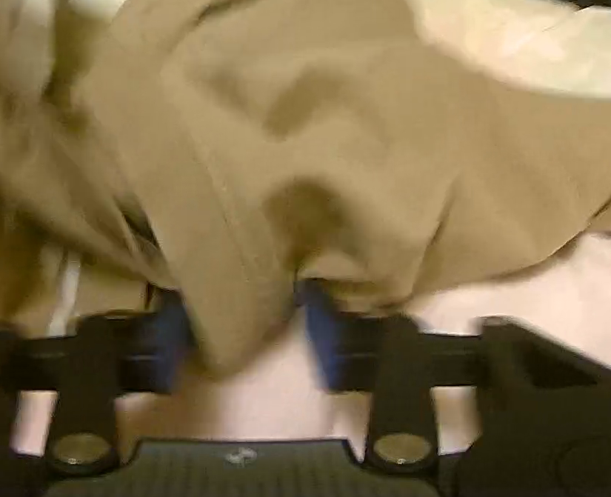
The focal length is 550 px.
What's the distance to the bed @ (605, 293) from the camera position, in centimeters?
19.4cm.
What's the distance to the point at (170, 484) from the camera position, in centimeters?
5.6cm.
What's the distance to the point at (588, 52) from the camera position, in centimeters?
36.4cm.
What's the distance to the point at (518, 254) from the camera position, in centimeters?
19.5cm.
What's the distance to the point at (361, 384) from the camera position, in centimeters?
9.9cm.
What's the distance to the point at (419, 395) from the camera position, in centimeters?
7.5cm.
